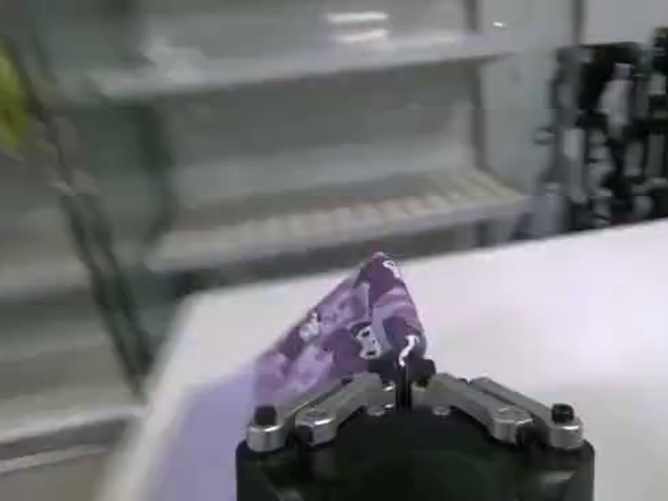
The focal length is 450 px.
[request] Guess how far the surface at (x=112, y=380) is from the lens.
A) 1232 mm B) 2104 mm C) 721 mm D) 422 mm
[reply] A
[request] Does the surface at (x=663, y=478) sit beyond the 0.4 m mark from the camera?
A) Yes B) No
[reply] B
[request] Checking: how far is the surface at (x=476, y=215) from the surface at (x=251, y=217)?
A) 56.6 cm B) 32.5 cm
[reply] A
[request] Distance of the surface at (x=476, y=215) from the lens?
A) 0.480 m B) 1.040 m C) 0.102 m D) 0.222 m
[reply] B
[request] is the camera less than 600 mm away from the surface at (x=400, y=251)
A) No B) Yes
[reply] A
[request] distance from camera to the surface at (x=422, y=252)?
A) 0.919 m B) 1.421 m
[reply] B
